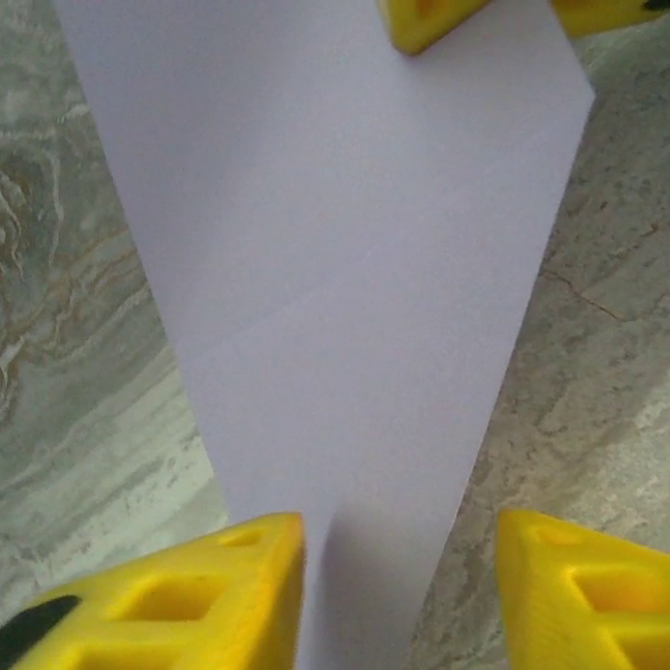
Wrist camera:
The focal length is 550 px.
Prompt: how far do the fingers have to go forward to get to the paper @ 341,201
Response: Estimated 27 millimeters.

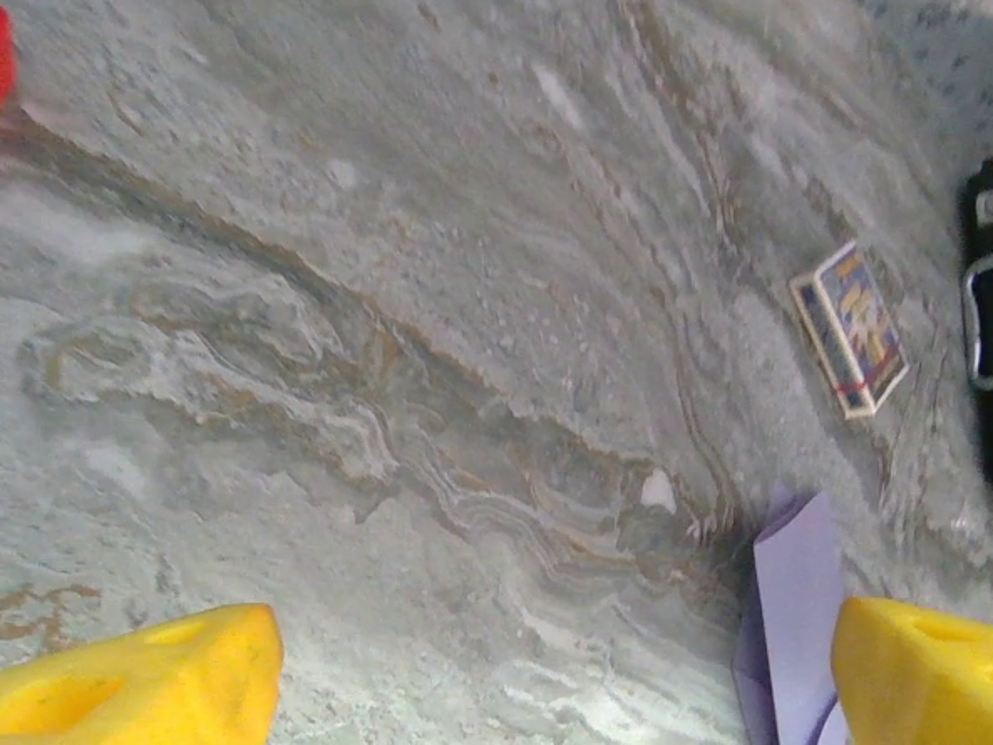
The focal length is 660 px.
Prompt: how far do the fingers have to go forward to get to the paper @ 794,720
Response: Estimated 142 millimeters.

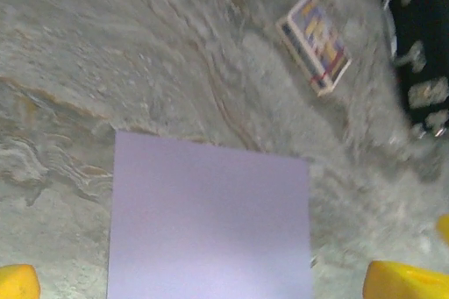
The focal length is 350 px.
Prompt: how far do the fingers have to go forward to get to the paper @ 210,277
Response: Estimated 124 millimeters.

